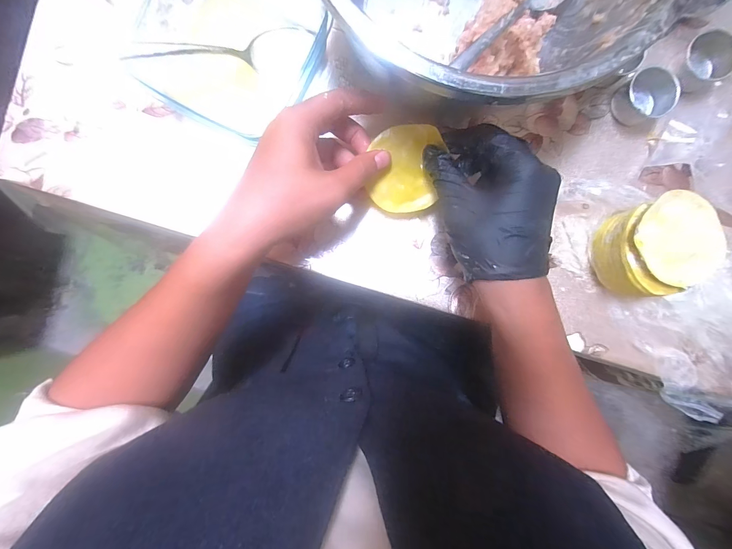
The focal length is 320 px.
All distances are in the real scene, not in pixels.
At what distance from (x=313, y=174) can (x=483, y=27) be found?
0.605 feet

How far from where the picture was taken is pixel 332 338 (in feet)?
1.35

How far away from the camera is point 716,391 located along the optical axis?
307 mm

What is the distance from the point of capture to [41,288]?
92.9 cm

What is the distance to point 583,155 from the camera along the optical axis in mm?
297

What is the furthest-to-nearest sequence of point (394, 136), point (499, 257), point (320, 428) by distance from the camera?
point (394, 136) > point (499, 257) > point (320, 428)

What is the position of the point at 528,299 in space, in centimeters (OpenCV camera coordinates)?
(11.2, 1.7, 22.1)

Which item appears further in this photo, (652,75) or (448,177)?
(652,75)

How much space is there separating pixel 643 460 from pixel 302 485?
149.4 cm

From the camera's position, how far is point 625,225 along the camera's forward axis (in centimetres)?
25.8

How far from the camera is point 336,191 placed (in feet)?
0.71

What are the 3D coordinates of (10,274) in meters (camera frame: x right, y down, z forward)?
(-0.932, 0.001, 0.836)

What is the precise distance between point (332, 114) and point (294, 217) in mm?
84

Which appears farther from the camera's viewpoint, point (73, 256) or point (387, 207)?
point (73, 256)

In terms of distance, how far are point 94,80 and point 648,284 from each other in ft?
1.63

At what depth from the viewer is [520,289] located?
0.709ft

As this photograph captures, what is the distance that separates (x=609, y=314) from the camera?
30.2 centimetres

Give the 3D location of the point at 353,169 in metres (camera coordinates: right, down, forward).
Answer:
(-0.009, -0.076, 0.231)

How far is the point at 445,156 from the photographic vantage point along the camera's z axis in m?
0.24

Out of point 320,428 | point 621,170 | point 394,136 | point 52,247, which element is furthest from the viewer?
point 52,247

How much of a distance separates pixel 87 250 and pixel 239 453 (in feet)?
3.87

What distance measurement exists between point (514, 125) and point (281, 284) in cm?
32.9

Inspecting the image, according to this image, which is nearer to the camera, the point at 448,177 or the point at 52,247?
the point at 448,177
